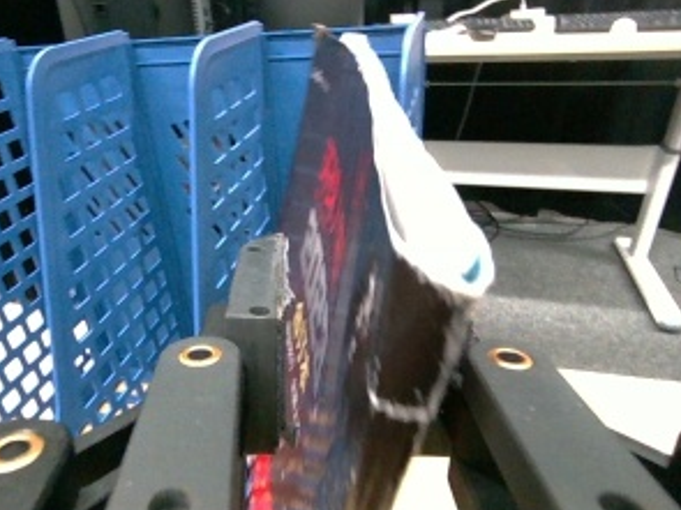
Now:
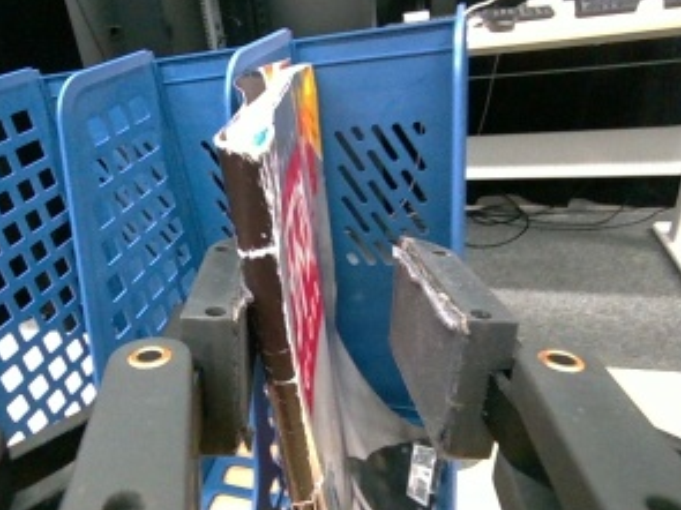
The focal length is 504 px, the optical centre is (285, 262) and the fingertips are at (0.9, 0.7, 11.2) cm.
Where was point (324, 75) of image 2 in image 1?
[290, 68]
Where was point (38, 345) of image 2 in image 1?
out of view
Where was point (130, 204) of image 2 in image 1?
[97, 179]
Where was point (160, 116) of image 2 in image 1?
[131, 96]
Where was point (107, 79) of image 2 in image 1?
[80, 56]
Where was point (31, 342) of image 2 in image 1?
out of view
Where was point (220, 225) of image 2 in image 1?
[186, 207]
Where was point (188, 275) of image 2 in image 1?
[151, 253]
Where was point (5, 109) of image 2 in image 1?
out of view
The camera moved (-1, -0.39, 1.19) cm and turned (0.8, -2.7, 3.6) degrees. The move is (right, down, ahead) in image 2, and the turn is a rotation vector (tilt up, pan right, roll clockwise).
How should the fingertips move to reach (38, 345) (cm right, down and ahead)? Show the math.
In image 1: out of view, so can't triangulate
Estimated depth ≈ 31.2 cm
Right of the camera = (x - centre x) · depth / focal length = (38 - 285) · 31.2 / 504 = -15.3 cm
Down from the camera = (y - centre y) · depth / focal length = (345 - 262) · 31.2 / 504 = 5.1 cm
From the fingertips = (right, down, depth) - fingertips = (-15.3, 5.1, 31.2) - (0.9, 0.7, 11.2) = (-16.2, 4.4, 20.0) cm
Between the fingers? no
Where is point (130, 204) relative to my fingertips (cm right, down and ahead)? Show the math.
In image 1: (97, 179)
Lens distortion: small
Without the rotation = (97, 179) rotated by (-0.8, 2.7, -3.6) degrees = (119, 199)
Shift in x = 119 - 130 = -11 px
Pixels from centre = 119 - 285 = -166 px
Depth = (focal length · move right - pixels from centre · move ahead) / shift = (504 · (-1) - (-166) · 1.19) / (-11) = (-504 - (-197.54)) / (-11) = -306.46 / (-11) = 27.9 cm
Right of the camera = (x - centre x) · depth / focal length = (130 - 285) · 27.9 / 504 = -8.6 cm
Down from the camera = (y - centre y) · depth / focal length = (204 - 262) · 27.9 / 504 = -3.2 cm
From the fingertips = (right, down, depth) - fingertips = (-8.6, -3.2, 27.9) - (0.9, 0.7, 11.2) = (-9.5, -3.9, 16.7) cm
Between the fingers? no
